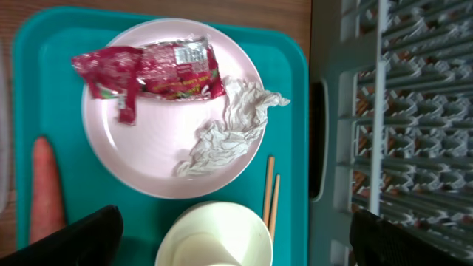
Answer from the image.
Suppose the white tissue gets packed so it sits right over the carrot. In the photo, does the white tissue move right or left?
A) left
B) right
A)
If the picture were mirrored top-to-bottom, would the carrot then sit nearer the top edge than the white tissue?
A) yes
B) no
A)
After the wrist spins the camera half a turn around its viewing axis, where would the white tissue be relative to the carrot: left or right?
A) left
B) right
A)
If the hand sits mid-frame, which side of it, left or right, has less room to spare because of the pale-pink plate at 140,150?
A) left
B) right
A)
